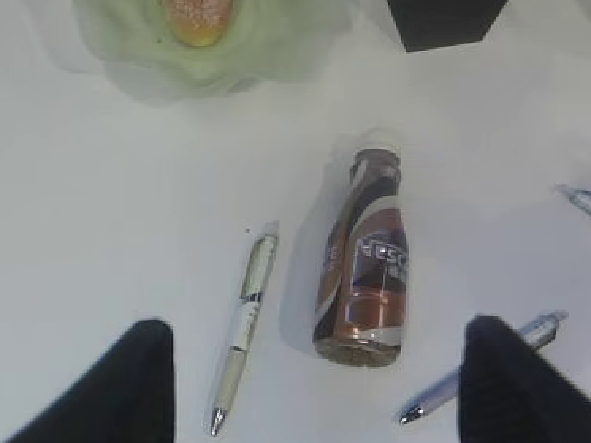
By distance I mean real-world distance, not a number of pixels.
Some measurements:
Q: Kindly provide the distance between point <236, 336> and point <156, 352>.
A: My estimate is 0.415 meters.
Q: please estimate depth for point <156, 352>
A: Depth: 0.107 meters.
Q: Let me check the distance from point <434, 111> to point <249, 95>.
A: Straight line: 0.148 meters.
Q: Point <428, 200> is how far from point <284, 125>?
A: Close to 0.123 meters.
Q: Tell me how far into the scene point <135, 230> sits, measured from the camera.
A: Somewhere near 0.542 meters.
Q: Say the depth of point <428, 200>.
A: It's 0.586 meters away.
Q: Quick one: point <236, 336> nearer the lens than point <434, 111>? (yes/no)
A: Yes.
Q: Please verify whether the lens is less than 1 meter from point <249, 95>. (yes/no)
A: Yes.
